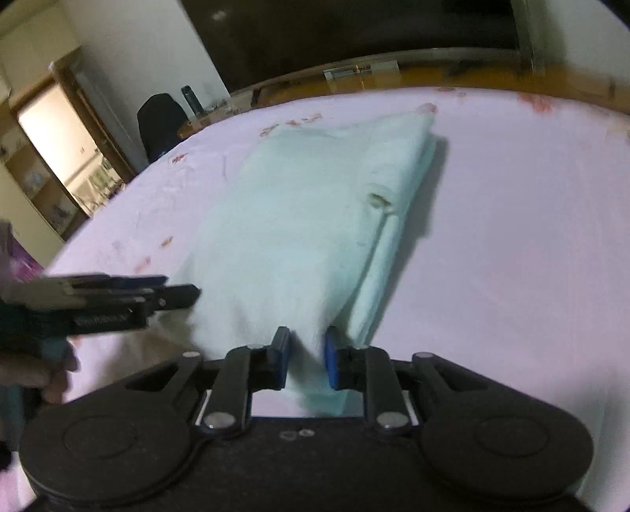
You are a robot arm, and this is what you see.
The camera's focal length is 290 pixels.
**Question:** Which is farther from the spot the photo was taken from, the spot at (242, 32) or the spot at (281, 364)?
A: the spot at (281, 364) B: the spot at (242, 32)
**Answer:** B

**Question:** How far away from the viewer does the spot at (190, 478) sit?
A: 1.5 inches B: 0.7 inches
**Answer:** A

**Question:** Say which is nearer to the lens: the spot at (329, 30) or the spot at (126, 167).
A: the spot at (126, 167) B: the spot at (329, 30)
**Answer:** B

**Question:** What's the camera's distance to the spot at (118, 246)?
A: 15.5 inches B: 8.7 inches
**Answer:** A

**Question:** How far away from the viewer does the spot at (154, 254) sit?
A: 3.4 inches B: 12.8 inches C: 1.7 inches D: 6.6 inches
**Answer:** B

